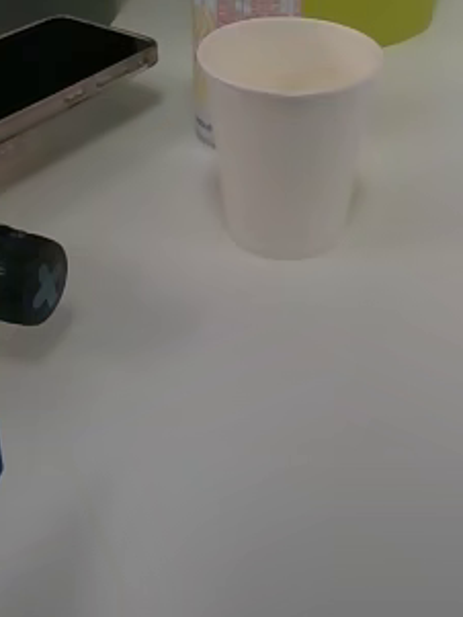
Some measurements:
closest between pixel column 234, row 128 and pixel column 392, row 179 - pixel column 234, row 128
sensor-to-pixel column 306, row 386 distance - 285mm
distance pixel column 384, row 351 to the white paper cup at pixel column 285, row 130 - 89mm
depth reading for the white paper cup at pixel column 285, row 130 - 287mm
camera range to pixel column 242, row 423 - 273mm
